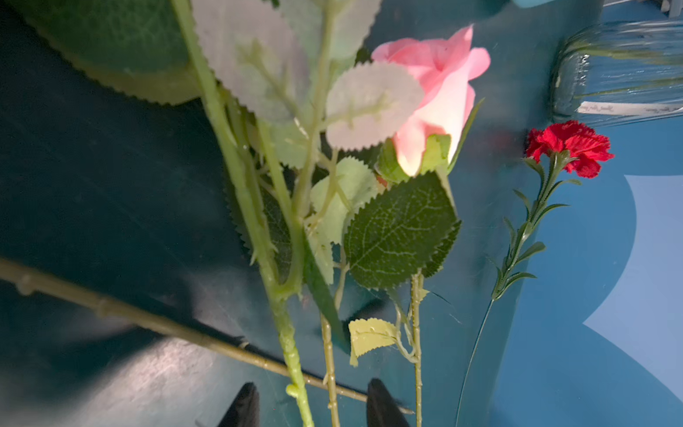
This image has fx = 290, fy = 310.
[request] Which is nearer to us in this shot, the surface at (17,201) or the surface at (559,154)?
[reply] the surface at (17,201)
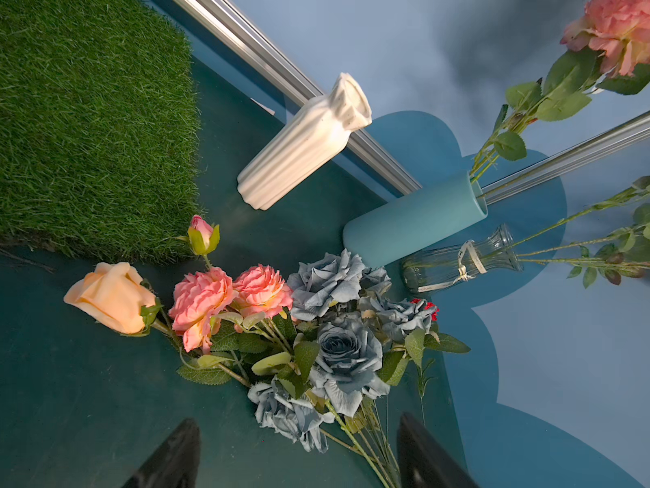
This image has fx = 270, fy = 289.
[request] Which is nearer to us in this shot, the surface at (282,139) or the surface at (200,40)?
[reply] the surface at (282,139)
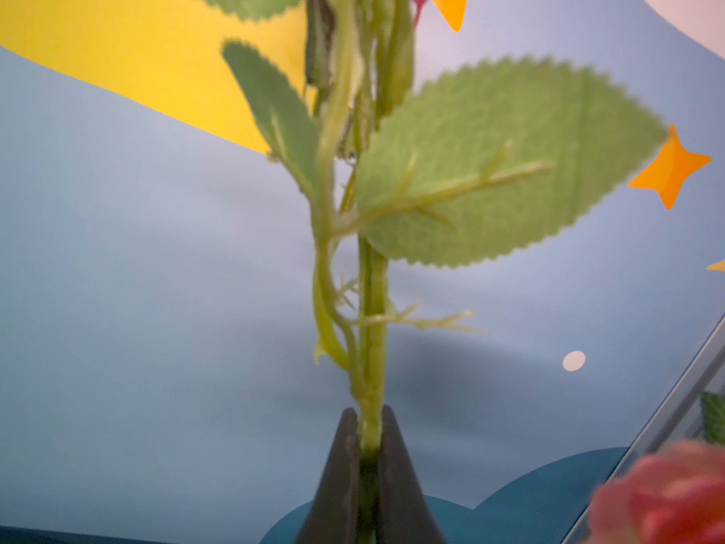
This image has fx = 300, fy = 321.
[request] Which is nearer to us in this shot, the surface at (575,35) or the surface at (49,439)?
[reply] the surface at (575,35)
